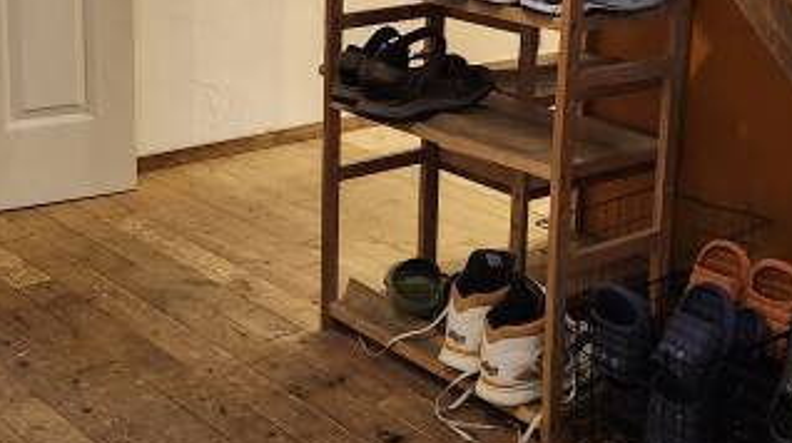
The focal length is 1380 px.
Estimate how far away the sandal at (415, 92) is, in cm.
245.5
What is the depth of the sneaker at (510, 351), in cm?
222.7
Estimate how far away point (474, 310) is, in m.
2.316
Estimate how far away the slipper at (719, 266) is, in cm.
230.7
